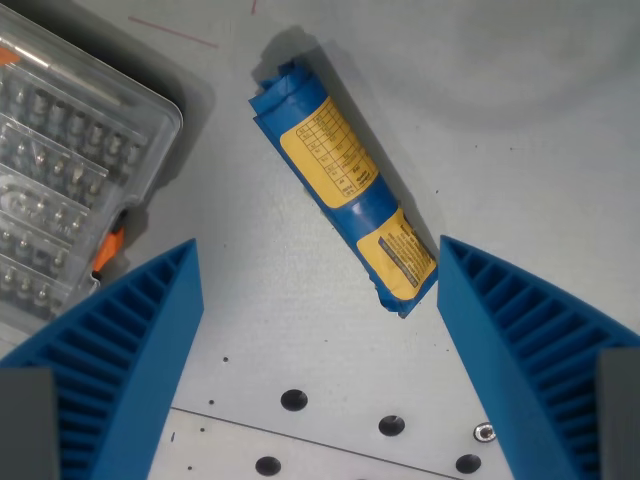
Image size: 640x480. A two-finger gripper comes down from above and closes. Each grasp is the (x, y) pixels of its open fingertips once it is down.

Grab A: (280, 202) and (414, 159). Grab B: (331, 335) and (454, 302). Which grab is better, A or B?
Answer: A

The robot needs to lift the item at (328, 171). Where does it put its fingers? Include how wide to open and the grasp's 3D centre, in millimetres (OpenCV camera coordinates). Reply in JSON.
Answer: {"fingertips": [[306, 218], [398, 160]], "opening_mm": 61, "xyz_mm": [16, -31, 335]}

